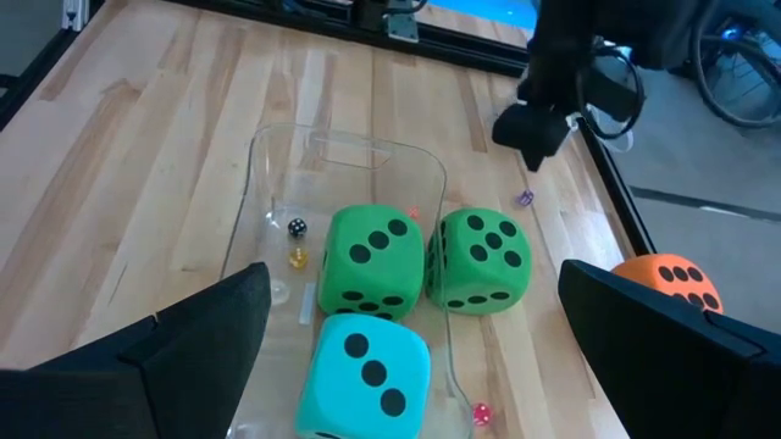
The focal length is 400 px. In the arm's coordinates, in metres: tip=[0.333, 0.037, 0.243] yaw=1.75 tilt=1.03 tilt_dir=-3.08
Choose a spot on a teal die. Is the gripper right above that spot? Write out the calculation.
Teal die: pixel (364, 394)
Spot straight below the gripper: (349, 418)
Offset right in the picture ≈ 0.009 m
Offset up in the picture ≈ 0.014 m
Picture right, in the arm's axes = (cos(yaw), sin(yaw)) = (cos(1.75), sin(1.75)) = (-0.178, 0.984)
Picture up, in the arm's axes = (-sin(yaw), cos(yaw)) = (-0.984, -0.178)
Move = offset right * picture right + offset up * picture up = 0.009 * (-0.178, 0.984) + 0.014 * (-0.984, -0.178) = (-0.015, 0.006) m
New position = tip + move = (0.333, 0.037) + (-0.015, 0.006) = (0.318, 0.043) m
Length of the move = sqrt((-0.015)^2 + 0.006^2) = 0.016 m
Lined up (within 0.02 m)? 0.016 < 0.02, so yes
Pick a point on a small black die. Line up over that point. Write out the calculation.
Small black die: pixel (297, 227)
Spot straight below the gripper: (349, 418)
Offset right in the picture ≈ -0.055 m
Offset up in the picture ≈ 0.179 m
Picture right, in the arm's axes = (cos(yaw), sin(yaw)) = (cos(1.75), sin(1.75)) = (-0.178, 0.984)
Picture up, in the arm's axes = (-sin(yaw), cos(yaw)) = (-0.984, -0.178)
Move = offset right * picture right + offset up * picture up = -0.055 * (-0.178, 0.984) + 0.179 * (-0.984, -0.178) = (-0.166, -0.086) m
New position = tip + move = (0.333, 0.037) + (-0.166, -0.086) = (0.167, -0.049) m
Length of the move = sqrt((-0.166)^2 + (-0.086)^2) = 0.187 m
Lined up to begin with (within 0.02 m)? 0.187 >= 0.02, so no
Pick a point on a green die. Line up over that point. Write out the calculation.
Green die: pixel (372, 260)
Spot straight below the gripper: (349, 418)
Offset right in the picture ≈ 0.011 m
Offset up in the picture ≈ 0.112 m
Picture right, in the arm's axes = (cos(yaw), sin(yaw)) = (cos(1.75), sin(1.75)) = (-0.178, 0.984)
Picture up, in the arm's axes = (-sin(yaw), cos(yaw)) = (-0.984, -0.178)
Move = offset right * picture right + offset up * picture up = 0.011 * (-0.178, 0.984) + 0.112 * (-0.984, -0.178) = (-0.112, -0.009) m
New position = tip + move = (0.333, 0.037) + (-0.112, -0.009) = (0.221, 0.028) m
Length of the move = sqrt((-0.112)^2 + (-0.009)^2) = 0.112 m
Lined up to begin with (within 0.02 m)? 0.112 >= 0.02, so no
